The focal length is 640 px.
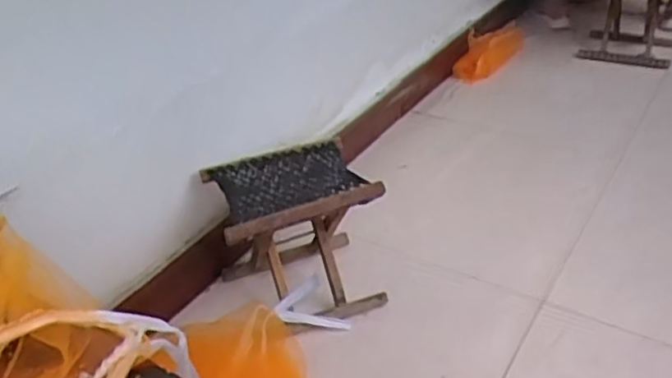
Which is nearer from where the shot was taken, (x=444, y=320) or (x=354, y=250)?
(x=444, y=320)

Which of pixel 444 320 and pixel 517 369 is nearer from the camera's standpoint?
pixel 517 369

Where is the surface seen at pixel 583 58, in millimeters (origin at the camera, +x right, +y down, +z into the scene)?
(1021, -537, 2655)

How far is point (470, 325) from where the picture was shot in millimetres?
1257

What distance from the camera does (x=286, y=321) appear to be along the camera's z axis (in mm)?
1180

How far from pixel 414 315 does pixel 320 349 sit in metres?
0.219

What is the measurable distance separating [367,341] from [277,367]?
0.216 meters

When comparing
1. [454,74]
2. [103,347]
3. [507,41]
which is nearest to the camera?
[103,347]

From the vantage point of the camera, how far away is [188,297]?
136.6cm

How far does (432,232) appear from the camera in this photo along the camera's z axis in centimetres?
170.8

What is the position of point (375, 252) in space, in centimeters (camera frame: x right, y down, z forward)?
(8.9, 14.2, 144.1)

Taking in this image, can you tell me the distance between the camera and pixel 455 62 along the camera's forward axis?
91.31 inches

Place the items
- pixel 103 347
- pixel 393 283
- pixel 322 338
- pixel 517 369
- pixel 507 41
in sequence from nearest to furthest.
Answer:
pixel 103 347
pixel 517 369
pixel 322 338
pixel 393 283
pixel 507 41

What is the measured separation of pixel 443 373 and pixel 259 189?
45.2cm

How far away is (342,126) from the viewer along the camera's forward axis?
1.761 m

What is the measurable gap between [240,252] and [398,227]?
424 millimetres

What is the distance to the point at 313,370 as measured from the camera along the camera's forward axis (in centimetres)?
112.8

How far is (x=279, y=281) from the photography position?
1227 mm

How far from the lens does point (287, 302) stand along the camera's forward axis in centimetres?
119.9

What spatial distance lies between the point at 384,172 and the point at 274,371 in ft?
2.560

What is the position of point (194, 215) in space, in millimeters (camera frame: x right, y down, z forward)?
(-286, 54, 1301)

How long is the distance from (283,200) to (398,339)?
1.182 ft

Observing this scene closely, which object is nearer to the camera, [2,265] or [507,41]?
[2,265]
